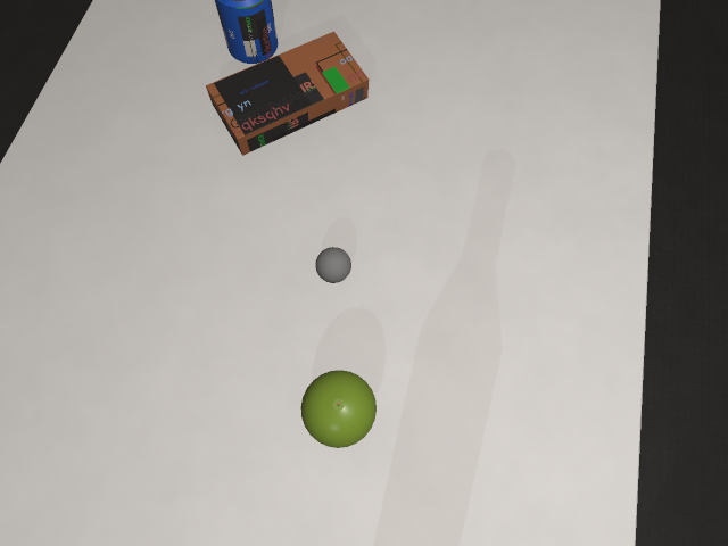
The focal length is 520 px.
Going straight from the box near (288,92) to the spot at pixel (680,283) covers 112.5 cm.
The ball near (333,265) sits 55.6 cm from the camera.
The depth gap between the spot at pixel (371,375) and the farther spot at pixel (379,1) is 18.5 cm.
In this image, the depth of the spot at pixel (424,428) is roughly 53.8 cm.
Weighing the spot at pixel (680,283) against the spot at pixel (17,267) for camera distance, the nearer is the spot at pixel (17,267).
